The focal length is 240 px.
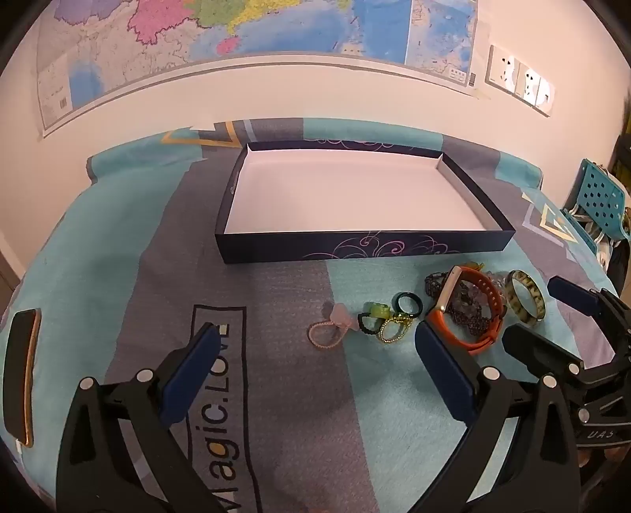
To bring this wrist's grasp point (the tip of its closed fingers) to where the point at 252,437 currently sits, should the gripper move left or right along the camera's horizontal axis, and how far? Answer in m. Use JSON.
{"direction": "left", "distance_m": 0.035}

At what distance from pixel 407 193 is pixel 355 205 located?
7.8 cm

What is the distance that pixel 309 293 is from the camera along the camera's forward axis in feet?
0.58

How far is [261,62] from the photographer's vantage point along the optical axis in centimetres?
27.3

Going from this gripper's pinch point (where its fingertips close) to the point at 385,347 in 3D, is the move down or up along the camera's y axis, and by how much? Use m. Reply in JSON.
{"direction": "down", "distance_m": 0.027}

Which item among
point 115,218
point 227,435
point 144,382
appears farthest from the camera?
point 115,218

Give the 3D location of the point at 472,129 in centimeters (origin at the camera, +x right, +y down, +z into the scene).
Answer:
(31.3, -25.1, 36.5)

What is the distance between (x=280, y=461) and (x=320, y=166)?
310mm

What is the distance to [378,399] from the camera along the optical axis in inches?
4.89

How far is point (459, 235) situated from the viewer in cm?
19.1

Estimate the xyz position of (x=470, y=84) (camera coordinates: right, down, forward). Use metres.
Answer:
(0.286, -0.317, 0.299)

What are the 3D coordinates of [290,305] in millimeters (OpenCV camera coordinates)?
(-19, 36, 168)

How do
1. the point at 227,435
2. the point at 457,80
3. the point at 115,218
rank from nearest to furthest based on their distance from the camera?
the point at 227,435 → the point at 115,218 → the point at 457,80

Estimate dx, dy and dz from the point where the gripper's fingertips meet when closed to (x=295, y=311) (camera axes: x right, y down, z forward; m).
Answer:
(-0.015, 0.005, 0.034)

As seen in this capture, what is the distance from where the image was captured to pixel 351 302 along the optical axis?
17.3cm

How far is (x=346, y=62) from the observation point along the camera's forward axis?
0.29 meters

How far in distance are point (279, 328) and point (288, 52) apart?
1.209 feet

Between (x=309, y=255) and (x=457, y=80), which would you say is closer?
(x=309, y=255)

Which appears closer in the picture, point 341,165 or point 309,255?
point 309,255

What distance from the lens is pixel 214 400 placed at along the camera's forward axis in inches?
4.54

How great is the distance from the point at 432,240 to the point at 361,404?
0.469 feet

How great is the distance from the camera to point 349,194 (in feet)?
0.86

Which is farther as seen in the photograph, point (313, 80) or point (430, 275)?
point (313, 80)

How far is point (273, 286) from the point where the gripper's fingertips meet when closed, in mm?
58

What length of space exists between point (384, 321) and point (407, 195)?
0.17 m

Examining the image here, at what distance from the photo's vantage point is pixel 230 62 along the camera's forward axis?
0.867ft

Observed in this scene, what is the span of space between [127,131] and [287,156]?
0.32 m
